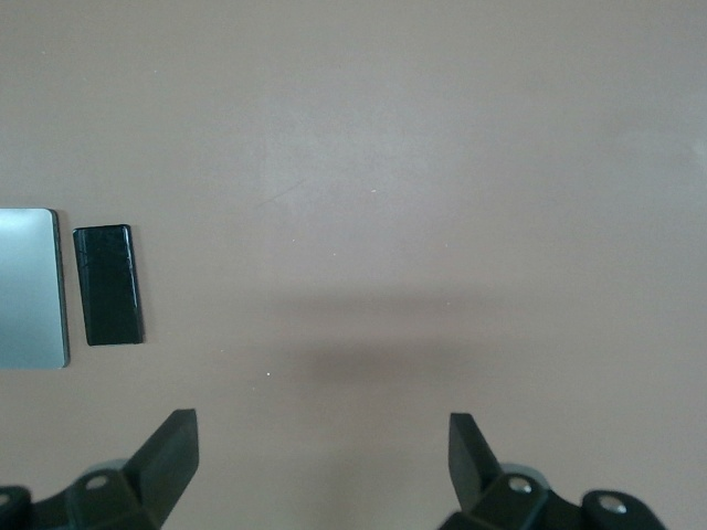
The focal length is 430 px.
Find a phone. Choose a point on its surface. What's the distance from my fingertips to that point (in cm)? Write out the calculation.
Where the fingertips would meet: at (328, 422), depth ≈ 16.4 cm
Phone: at (104, 247), depth ≈ 54.6 cm
Ahead = object depth - fingertip depth = 54.6 - 16.4 = 38.2 cm
Right of the fingertips ≈ -31.3 cm
Down from the fingertips ≈ -8.4 cm
Straight-line distance = sqrt(ahead^2 + right^2 + down^2) = sqrt(38.2^2 + (-31.3)^2 + (-8.4)^2) = 50.1 cm
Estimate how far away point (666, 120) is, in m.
0.53
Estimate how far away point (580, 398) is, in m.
0.57
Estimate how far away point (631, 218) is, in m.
0.55
